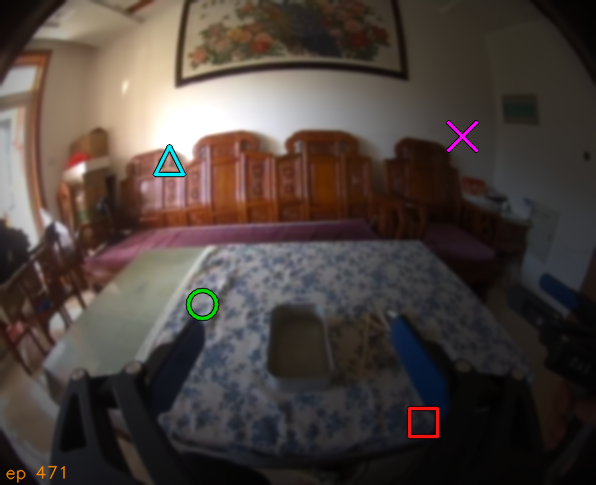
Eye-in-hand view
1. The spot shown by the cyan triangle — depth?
1.511 m.
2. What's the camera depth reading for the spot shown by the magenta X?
1.409 m.
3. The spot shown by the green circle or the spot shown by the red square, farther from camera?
The spot shown by the green circle.
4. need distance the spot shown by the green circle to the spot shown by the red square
0.632 m.
